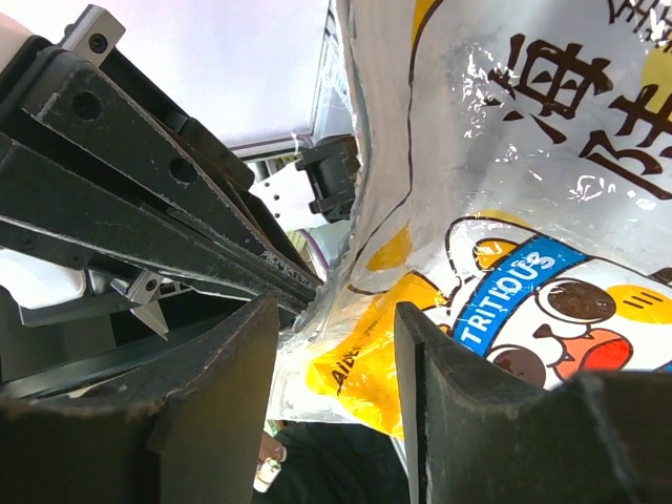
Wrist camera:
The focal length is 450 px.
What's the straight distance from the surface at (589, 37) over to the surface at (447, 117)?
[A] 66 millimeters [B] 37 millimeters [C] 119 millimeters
B
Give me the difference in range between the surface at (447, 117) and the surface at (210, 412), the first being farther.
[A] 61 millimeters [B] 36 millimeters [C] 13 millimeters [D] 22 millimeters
B
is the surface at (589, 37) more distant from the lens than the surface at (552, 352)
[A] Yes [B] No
B
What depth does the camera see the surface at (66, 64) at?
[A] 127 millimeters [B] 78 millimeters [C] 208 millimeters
A
